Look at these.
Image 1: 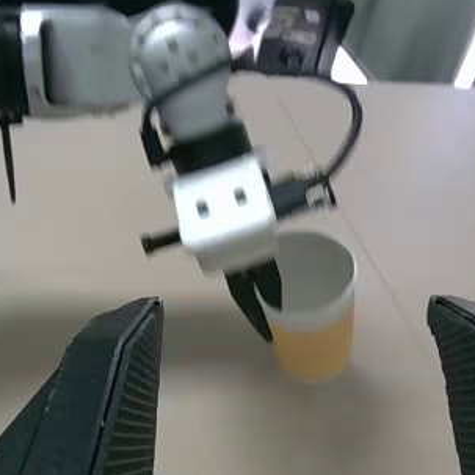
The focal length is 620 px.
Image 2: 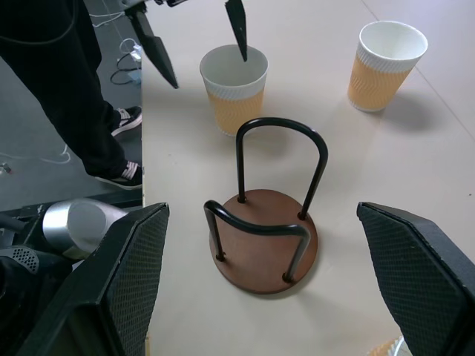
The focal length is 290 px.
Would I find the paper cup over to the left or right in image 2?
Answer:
Right
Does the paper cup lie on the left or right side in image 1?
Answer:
Right
